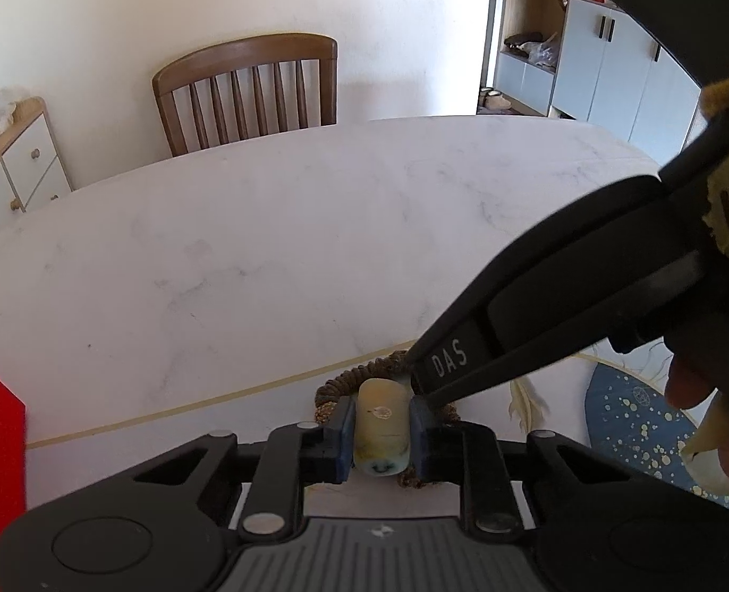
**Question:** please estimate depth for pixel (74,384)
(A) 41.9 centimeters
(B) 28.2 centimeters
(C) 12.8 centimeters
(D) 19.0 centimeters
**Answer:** (D) 19.0 centimeters

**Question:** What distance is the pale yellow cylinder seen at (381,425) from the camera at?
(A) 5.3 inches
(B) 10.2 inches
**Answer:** (A) 5.3 inches

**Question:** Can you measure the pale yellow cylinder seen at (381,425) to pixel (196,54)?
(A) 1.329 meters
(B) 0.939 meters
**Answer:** (B) 0.939 meters

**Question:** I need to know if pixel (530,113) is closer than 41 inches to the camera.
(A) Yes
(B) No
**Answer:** (B) No

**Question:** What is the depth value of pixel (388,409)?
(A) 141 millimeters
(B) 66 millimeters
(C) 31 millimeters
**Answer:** (A) 141 millimeters

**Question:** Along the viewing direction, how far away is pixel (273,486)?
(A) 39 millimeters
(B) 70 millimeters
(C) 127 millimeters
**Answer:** (B) 70 millimeters

